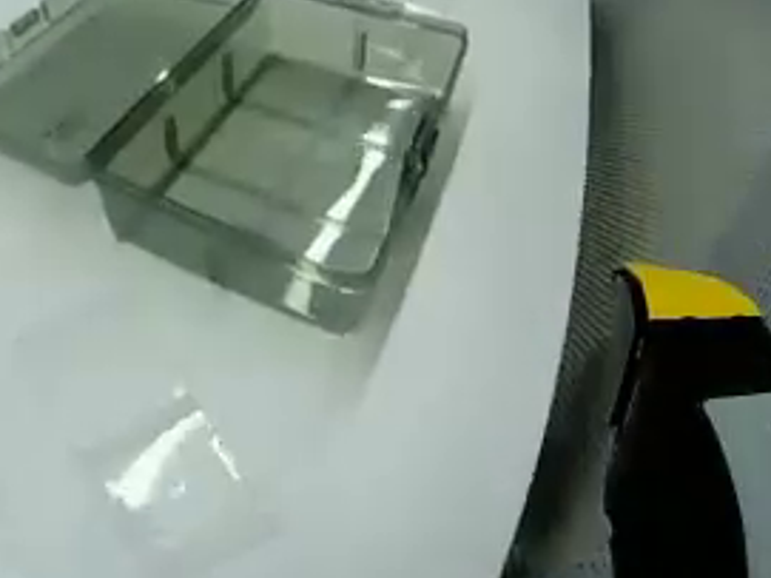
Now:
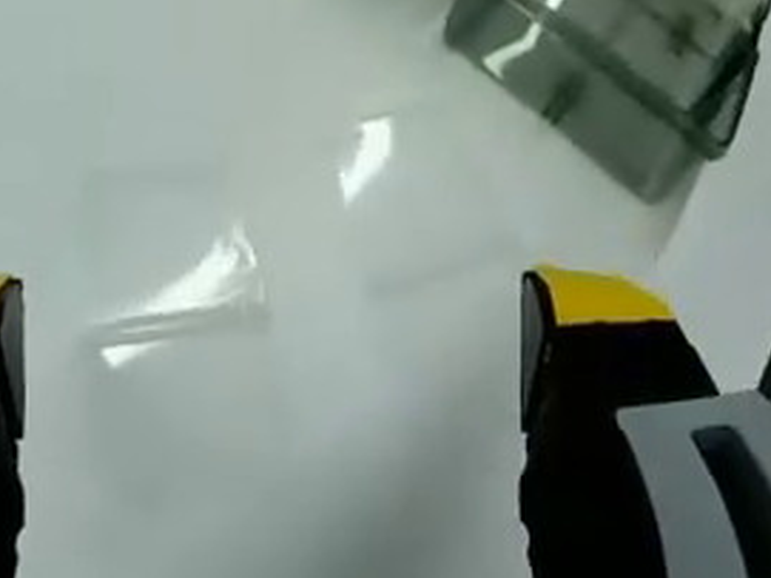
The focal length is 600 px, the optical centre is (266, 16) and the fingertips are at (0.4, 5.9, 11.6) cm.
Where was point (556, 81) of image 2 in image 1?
[204, 258]
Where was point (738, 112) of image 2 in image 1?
[400, 222]
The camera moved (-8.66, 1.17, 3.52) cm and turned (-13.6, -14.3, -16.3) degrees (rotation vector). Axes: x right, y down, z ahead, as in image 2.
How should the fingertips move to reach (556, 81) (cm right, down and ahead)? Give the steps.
Match in image 1: (204, 258)
Lens distortion: too large to triangulate
Depth by eye ≈ 19.1 cm
Right of the camera ≈ 10.1 cm
Down from the camera ≈ 2.2 cm
From the fingertips = (right, down, depth) - fingertips = (10.1, 2.2, 19.1) - (0.4, 5.9, 11.6) = (9.7, -3.7, 7.5) cm
Is that point where the fingertips would close? no
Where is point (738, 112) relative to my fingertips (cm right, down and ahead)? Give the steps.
Match in image 1: (400, 222)
Lens distortion: too large to triangulate
Depth by eye ≈ 15.5 cm
Right of the camera ≈ 16.0 cm
Down from the camera ≈ 3.3 cm
From the fingertips = (right, down, depth) - fingertips = (16.0, 3.3, 15.5) - (0.4, 5.9, 11.6) = (15.6, -2.6, 3.9) cm
Is that point where the fingertips would close? no
